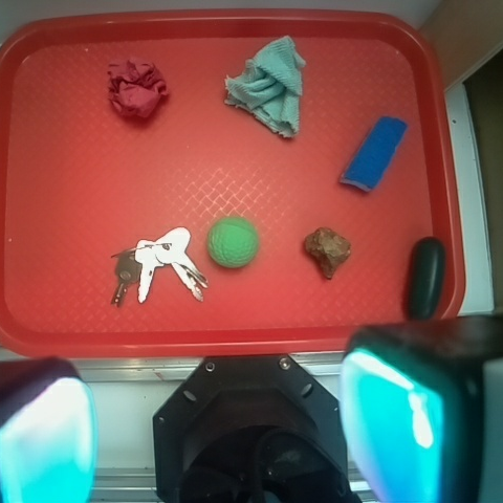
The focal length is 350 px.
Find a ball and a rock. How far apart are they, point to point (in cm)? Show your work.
Ball: at (234, 241), depth: about 25.8 cm
Rock: at (328, 250), depth: about 27.5 cm
Gap in the image plane: about 7.6 cm
Depth gap = 27.5 - 25.8 = 1.7 cm
Total distance = sqrt(gap in the image plane^2 + depth gap^2) = sqrt(7.6^2 + 1.7^2) = 7.8 cm
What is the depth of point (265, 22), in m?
0.30
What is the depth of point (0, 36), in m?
0.30
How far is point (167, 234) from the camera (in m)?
0.29
